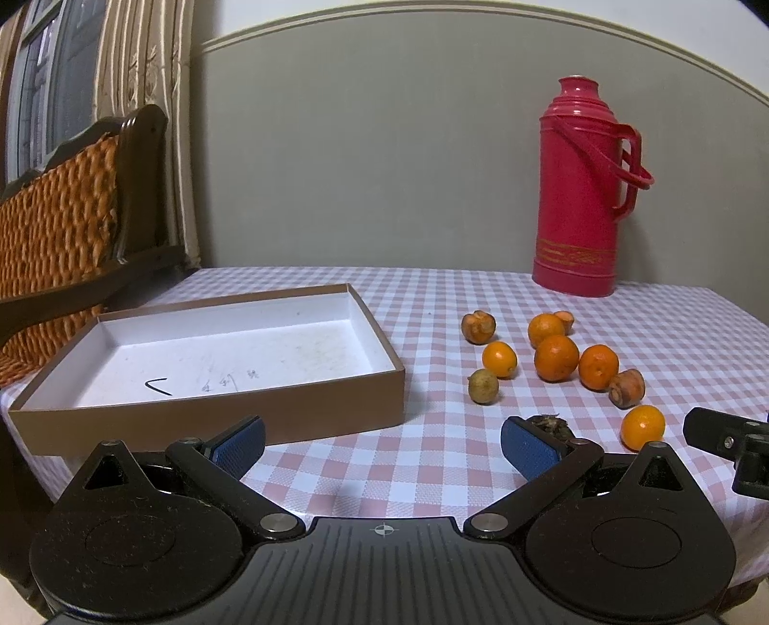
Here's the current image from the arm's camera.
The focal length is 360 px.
If the red thermos is ranked as more distant from the camera than the small greenish fruit located at (483, 385), is that ranking correct or wrong?
Answer: Correct.
Is the claim 'the empty brown box located at (207, 414) is not on the left side of the photo' correct?
Answer: No.
After a horizontal flip of this frame, like a selfie preview, where would the empty brown box located at (207, 414) appear: right or left?
Answer: Right.
If you stood behind the camera looking the way it points, which hand would be on the side of the red thermos: left or right?
Answer: Right.
